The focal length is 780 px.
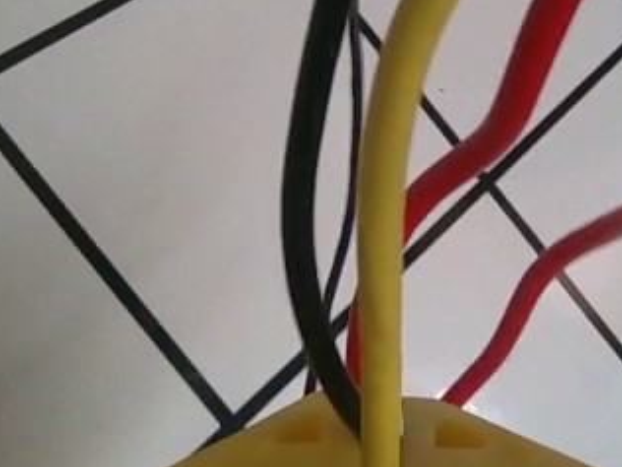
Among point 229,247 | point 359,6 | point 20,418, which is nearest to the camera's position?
point 20,418

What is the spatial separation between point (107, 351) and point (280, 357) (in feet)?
0.133

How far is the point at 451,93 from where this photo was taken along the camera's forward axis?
22.9cm

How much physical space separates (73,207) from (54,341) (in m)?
0.030

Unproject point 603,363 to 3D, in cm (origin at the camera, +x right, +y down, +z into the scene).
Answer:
(8.6, 3.8, 22.8)

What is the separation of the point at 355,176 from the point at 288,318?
4.3 centimetres

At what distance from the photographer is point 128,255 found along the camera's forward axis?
0.186 metres

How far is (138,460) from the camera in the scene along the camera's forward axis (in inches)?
7.01

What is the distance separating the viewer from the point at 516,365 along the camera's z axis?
0.217 metres

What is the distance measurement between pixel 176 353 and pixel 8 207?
5.0cm

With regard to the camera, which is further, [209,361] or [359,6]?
[359,6]

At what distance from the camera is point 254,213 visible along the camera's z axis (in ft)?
0.653

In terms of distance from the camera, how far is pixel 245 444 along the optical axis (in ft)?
0.267

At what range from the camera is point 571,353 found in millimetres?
224

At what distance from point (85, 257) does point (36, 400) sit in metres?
0.032

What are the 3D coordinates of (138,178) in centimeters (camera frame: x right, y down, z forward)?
(-4.1, -1.4, 19.1)

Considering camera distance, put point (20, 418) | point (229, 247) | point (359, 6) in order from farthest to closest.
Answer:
point (359, 6), point (229, 247), point (20, 418)

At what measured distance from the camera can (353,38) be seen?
0.220 m

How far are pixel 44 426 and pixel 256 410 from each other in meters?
0.047

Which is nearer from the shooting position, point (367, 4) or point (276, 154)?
point (276, 154)

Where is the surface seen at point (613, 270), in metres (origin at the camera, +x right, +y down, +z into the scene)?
(0.093, 0.011, 0.236)

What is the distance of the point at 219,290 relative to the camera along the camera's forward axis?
19.2 cm
